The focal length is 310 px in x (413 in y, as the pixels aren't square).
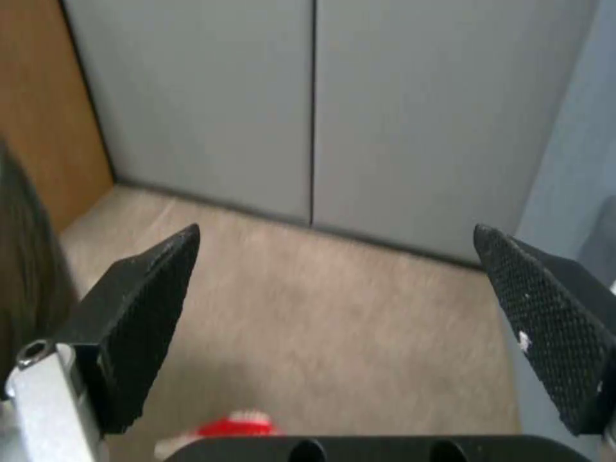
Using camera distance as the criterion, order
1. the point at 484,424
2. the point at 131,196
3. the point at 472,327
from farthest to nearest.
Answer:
the point at 131,196
the point at 472,327
the point at 484,424

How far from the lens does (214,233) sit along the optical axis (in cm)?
74.3

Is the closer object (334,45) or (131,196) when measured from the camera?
(334,45)

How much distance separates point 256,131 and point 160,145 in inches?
10.88

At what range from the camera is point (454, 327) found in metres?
0.575

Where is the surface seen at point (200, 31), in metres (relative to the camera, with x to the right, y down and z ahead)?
(-0.211, -0.288, 0.610)

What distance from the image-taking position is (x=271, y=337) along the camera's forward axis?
22.02 inches

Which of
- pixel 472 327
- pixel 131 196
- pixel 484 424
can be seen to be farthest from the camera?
pixel 131 196

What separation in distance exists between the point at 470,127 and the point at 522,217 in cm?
14.9

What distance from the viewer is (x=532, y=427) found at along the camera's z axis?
0.417 meters

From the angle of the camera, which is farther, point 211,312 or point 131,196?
point 131,196

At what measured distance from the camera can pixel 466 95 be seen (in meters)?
0.516

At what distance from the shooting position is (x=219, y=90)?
66.1 centimetres

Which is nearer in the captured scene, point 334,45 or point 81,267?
point 334,45

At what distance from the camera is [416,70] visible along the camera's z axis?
523mm

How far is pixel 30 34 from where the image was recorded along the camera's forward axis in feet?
2.057

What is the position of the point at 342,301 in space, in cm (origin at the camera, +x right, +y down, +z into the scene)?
(6.7, 11.0, 61.6)

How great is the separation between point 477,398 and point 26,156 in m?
0.926

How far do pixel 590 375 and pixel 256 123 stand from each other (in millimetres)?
654

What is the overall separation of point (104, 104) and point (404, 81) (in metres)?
0.713

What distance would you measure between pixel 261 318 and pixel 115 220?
1.480 ft

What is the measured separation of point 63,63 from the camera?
2.277 feet

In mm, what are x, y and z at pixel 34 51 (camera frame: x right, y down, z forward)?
(-561, -270, 637)
